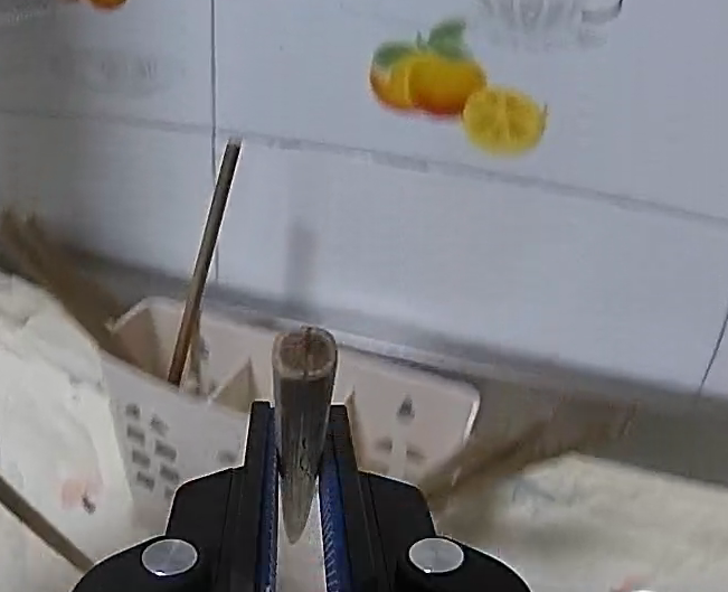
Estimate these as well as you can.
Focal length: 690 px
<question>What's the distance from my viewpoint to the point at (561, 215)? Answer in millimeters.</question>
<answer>376</answer>
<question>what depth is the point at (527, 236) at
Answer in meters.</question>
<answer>0.389</answer>
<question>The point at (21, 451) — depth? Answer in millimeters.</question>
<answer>448</answer>
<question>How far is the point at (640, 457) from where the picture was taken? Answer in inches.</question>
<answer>15.9</answer>
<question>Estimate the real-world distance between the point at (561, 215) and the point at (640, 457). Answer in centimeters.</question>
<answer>16.2</answer>
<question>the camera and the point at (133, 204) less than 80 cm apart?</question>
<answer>Yep</answer>
